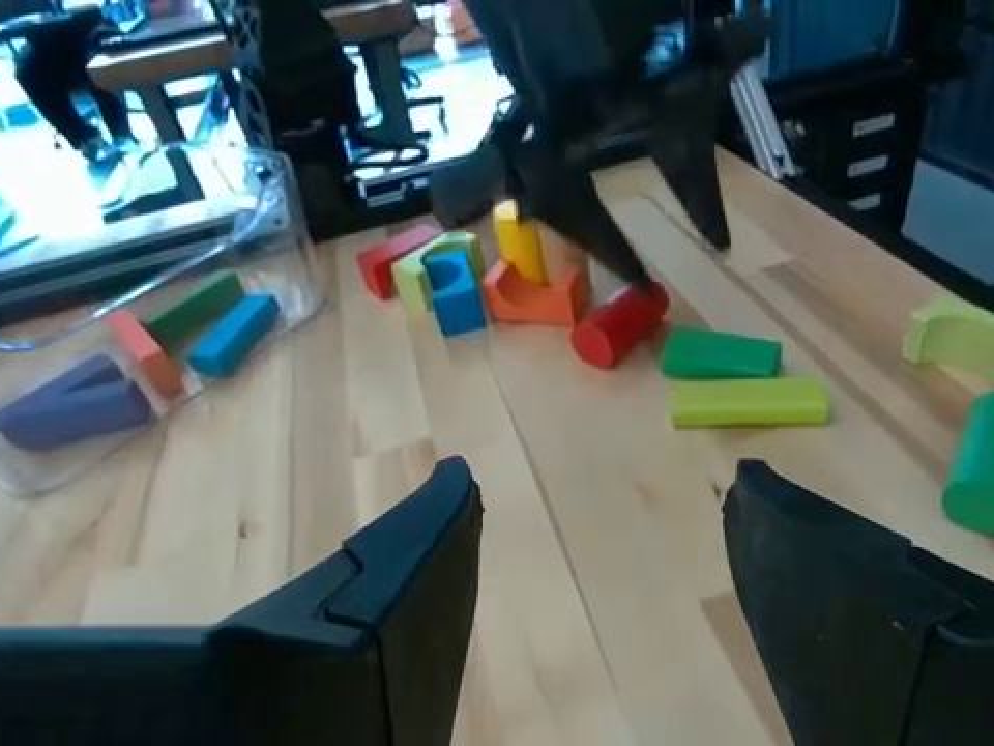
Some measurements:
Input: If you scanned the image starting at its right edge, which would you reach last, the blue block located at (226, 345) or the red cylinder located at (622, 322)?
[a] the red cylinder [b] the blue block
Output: b
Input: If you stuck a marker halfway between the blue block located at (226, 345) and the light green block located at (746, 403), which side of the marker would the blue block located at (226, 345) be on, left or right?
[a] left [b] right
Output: a
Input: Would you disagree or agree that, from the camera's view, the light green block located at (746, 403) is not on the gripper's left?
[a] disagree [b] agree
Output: b
